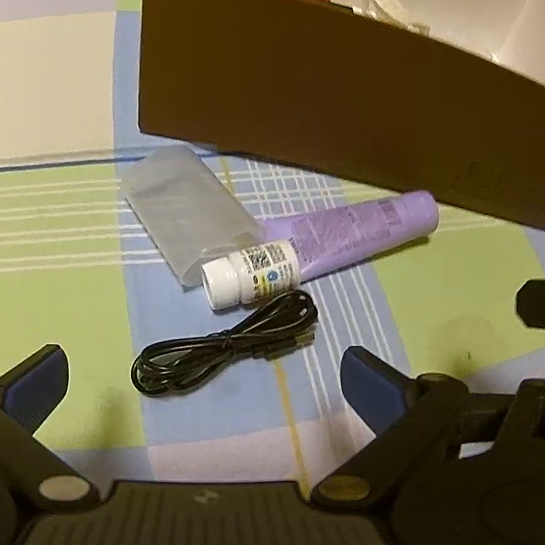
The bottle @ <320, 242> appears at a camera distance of 0.266 m.
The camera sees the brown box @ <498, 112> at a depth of 0.235 m.
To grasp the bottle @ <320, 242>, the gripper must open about 0.037 m.
